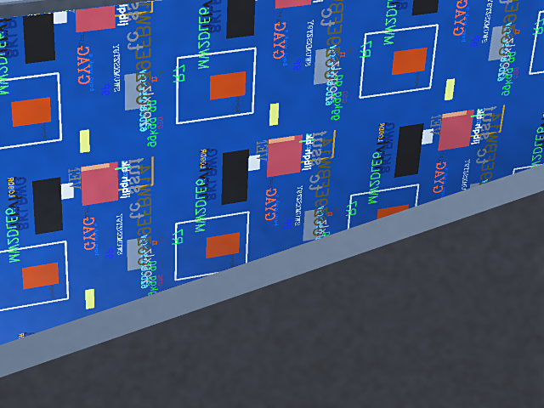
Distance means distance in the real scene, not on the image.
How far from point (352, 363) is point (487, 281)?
8.8 centimetres

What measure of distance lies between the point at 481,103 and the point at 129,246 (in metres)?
0.25

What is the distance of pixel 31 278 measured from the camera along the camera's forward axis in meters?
0.92

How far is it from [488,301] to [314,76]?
0.19m

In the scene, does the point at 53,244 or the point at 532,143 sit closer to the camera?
the point at 53,244

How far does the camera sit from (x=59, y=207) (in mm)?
900

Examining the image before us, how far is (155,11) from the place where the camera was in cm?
84.6

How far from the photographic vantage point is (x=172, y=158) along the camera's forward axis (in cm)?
90.7

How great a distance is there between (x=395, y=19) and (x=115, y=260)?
0.759ft

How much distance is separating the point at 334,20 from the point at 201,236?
0.17 meters

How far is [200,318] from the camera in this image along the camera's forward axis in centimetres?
68.8

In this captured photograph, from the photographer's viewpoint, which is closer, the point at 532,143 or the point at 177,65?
the point at 177,65

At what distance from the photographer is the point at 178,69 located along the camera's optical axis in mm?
873

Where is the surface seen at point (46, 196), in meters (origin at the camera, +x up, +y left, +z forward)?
(0.004, 0.136, 0.892)

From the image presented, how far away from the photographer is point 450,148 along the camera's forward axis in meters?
0.98

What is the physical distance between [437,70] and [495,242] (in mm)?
190

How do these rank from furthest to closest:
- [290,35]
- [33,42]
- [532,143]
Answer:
[532,143]
[290,35]
[33,42]

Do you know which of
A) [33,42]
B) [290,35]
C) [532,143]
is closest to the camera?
[33,42]

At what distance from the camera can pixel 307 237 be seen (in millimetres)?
979

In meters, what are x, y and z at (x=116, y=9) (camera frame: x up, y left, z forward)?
(0.110, 0.088, 0.838)

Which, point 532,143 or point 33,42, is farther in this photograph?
point 532,143

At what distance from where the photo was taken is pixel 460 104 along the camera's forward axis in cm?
95.9

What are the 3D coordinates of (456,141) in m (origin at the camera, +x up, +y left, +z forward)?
(0.041, -0.121, 0.975)
